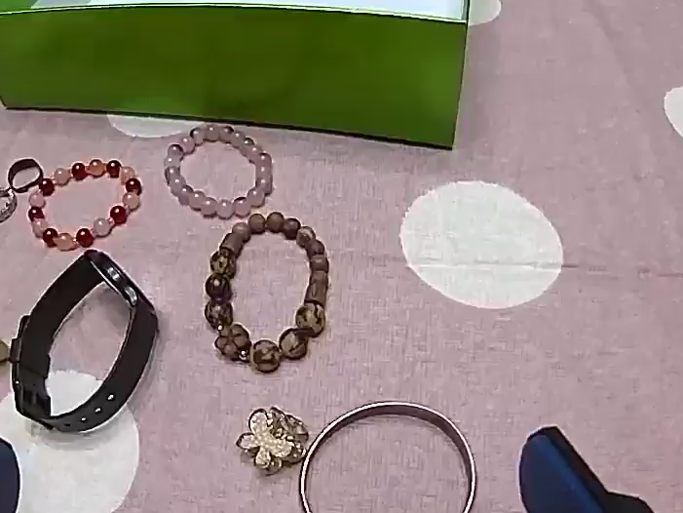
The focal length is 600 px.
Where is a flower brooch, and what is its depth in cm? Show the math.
Pixel: (270, 438)
Opposite edges: (259, 468), (288, 414)
Size in the image = √((288 - 259)² + (468 - 414)²) = 61 px
Real size ≈ 2.1 cm
Distance = focal length · real size / size in the image = 600 · 2.1 / 61 = 20.7 cm
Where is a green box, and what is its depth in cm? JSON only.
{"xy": [222, 70], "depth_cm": 28.2}
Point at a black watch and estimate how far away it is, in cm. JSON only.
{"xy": [85, 348], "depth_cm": 24.3}
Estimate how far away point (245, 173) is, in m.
0.29
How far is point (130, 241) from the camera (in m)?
0.27
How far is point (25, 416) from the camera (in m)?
0.21
